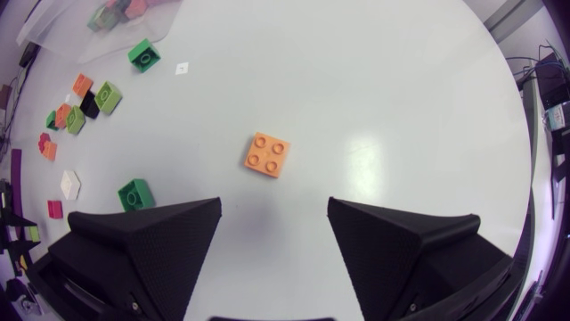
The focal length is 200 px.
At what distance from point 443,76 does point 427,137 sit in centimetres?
10.8

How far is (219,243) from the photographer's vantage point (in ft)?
0.584

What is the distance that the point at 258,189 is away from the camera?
0.185 meters

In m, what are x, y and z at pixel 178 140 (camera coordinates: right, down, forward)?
(-0.102, -0.010, 0.194)

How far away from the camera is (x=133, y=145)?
0.194 metres

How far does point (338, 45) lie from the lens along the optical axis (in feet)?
0.676

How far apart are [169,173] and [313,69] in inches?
7.35

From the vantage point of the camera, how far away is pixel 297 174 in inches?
7.35

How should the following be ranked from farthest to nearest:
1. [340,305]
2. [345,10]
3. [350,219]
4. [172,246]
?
1. [345,10]
2. [340,305]
3. [350,219]
4. [172,246]

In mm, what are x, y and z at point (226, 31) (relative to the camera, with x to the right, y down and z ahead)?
(-61, -145, 212)

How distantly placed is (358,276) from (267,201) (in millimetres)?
122

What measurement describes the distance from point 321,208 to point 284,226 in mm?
38

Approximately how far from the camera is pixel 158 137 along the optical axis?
195 millimetres

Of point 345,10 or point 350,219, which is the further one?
point 345,10

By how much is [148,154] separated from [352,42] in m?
0.269

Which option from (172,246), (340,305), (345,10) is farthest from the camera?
(345,10)

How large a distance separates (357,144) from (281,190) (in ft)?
0.285

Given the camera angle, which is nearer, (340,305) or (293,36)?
(340,305)

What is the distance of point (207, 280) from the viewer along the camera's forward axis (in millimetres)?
172

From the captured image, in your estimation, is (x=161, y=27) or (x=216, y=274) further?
(x=161, y=27)

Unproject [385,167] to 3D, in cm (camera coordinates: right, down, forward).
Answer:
(11.0, 1.7, 18.6)

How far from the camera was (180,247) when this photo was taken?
0.066 meters

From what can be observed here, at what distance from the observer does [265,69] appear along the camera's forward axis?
0.665 ft
